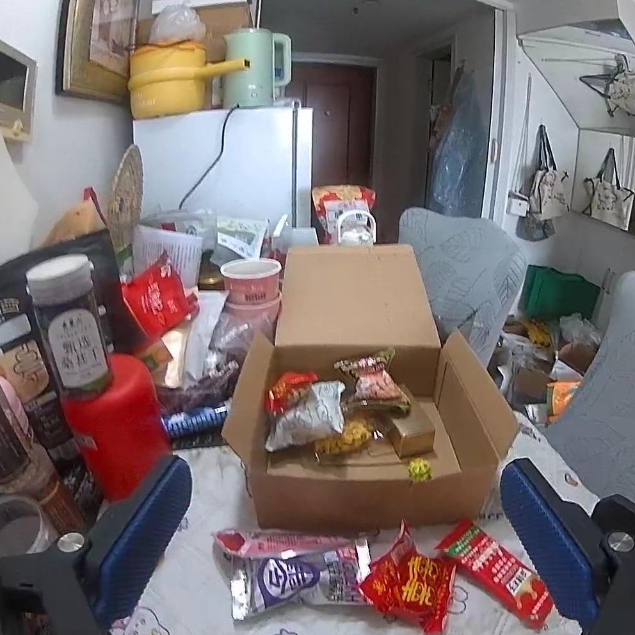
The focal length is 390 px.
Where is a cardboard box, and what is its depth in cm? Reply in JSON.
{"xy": [349, 301], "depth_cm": 59.2}
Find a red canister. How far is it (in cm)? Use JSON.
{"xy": [118, 426], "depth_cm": 31.4}
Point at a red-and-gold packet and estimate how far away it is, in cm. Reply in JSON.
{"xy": [406, 584], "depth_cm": 28.8}
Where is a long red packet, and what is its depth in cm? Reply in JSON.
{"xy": [477, 552], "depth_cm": 32.1}
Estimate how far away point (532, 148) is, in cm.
176.7
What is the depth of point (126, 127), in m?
0.954
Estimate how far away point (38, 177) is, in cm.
51.2
